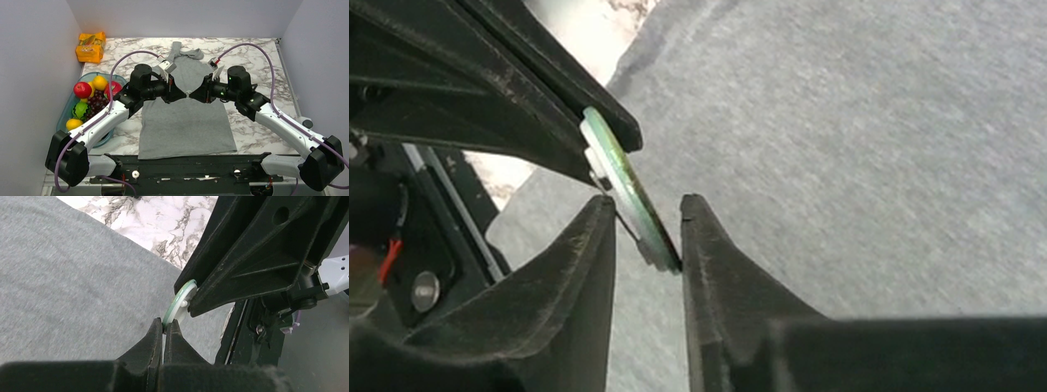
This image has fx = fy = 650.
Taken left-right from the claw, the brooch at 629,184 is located 0.3 centimeters left.
